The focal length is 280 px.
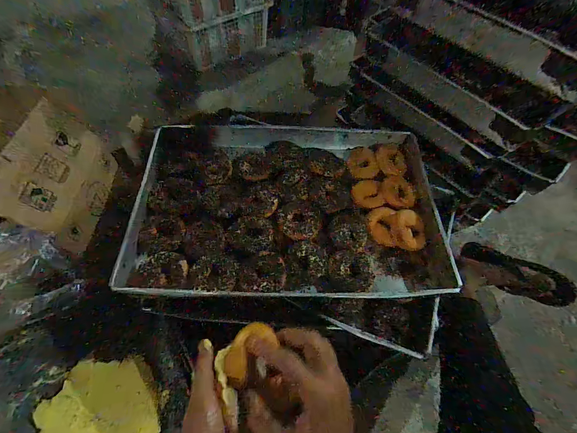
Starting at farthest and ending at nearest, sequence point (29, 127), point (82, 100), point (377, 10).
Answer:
point (377, 10), point (82, 100), point (29, 127)

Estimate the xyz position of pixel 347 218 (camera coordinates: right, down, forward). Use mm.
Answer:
(126, 4, 605)

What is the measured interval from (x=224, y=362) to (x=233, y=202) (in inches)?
15.08

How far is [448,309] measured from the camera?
0.54 metres

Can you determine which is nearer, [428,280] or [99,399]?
[428,280]

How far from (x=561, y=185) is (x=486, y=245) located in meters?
0.17

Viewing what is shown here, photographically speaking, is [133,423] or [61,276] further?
[133,423]

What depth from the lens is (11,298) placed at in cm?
42.7

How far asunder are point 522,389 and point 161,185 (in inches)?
28.33

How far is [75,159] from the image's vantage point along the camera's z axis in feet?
1.82

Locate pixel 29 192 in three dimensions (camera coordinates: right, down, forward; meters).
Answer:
(-0.438, -0.040, 0.479)

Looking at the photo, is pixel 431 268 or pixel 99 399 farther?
pixel 99 399

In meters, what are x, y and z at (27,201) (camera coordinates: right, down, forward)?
(-0.437, -0.026, 0.475)

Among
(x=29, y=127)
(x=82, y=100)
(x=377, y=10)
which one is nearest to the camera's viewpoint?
(x=29, y=127)

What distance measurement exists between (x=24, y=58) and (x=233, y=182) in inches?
15.86

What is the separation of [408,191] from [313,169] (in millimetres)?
218

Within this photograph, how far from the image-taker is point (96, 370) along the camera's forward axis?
0.64 metres

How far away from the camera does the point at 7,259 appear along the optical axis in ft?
1.40

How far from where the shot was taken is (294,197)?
630 millimetres

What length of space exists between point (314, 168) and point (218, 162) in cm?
22.6

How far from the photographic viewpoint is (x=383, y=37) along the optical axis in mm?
639

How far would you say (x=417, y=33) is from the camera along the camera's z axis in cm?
60.1

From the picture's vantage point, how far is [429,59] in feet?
2.00
